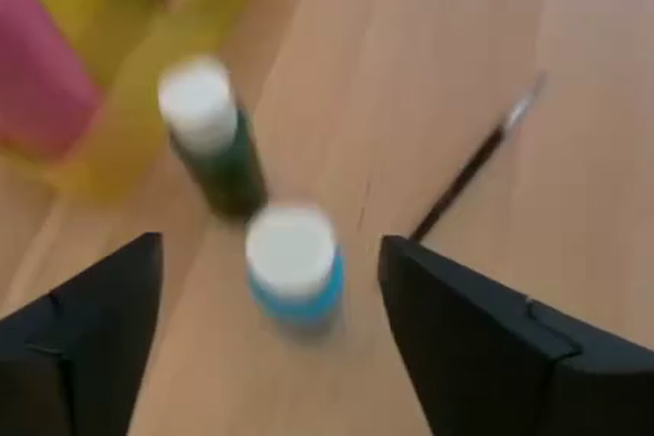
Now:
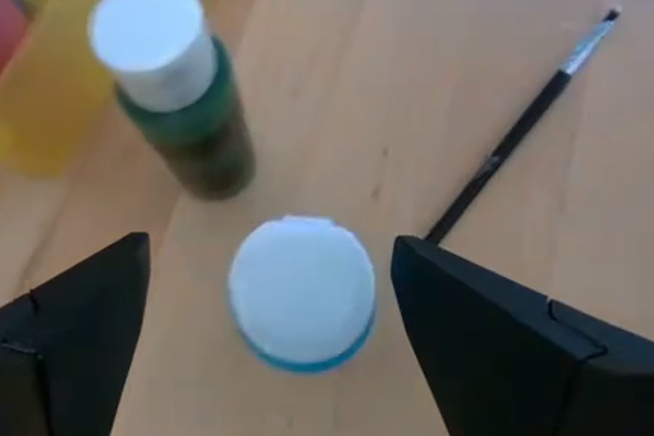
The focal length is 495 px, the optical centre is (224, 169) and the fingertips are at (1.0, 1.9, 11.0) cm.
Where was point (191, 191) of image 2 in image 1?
[218, 214]
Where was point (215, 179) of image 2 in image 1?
[236, 205]
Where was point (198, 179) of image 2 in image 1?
[224, 205]
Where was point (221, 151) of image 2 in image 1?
[242, 185]
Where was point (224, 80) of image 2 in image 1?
[245, 133]
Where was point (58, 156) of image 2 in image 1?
[119, 190]
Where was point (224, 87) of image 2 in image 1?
[245, 138]
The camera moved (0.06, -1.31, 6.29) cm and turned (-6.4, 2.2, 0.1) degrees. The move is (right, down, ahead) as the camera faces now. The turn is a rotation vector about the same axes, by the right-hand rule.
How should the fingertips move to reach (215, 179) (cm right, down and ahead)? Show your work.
In image 1: (236, 205)
Lens distortion: small
With the camera's turn undone = (236, 205) rotated by (6.4, -2.2, -0.1) degrees = (217, 150)
Parallax in y = 150 - 179 = -29 px
Pixels from centre = 150 - 169 = -19 px
Depth = (focal length * move down - pixels from centre * move ahead) / parallax = (495 * (-1.31) - (-19) * 6.29) / (-29) = (-648.45 - (-119.51)) / (-29) = -528.94 / (-29) = 18.2 cm
Right of the camera = (x - centre x) * depth / focal length = (215 - 224) * 18.2 / 495 = -0.3 cm
Down from the camera = (y - centre y) * depth / focal length = (179 - 169) * 18.2 / 495 = 0.4 cm
From the fingertips = (right, down, depth) - fingertips = (-0.3, 0.4, 18.2) - (1.0, 1.9, 11.0) = (-1.3, -1.5, 7.2) cm
Between the fingers? no
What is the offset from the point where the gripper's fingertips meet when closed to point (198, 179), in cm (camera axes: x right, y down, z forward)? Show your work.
In image 1: (224, 205)
Lens distortion: small
With the camera's turn undone = (224, 205) rotated by (6.4, -2.2, -0.1) degrees = (205, 150)
Parallax in y = 150 - 179 = -29 px
Pixels from centre = 150 - 169 = -19 px
Depth = (focal length * move down - pixels from centre * move ahead) / parallax = (495 * (-1.31) - (-19) * 6.29) / (-29) = (-648.45 - (-119.51)) / (-29) = -528.94 / (-29) = 18.2 cm
Right of the camera = (x - centre x) * depth / focal length = (198 - 224) * 18.2 / 495 = -1.0 cm
Down from the camera = (y - centre y) * depth / focal length = (179 - 169) * 18.2 / 495 = 0.4 cm
From the fingertips = (right, down, depth) - fingertips = (-1.0, 0.4, 18.2) - (1.0, 1.9, 11.0) = (-2.0, -1.5, 7.2) cm
Between the fingers? no
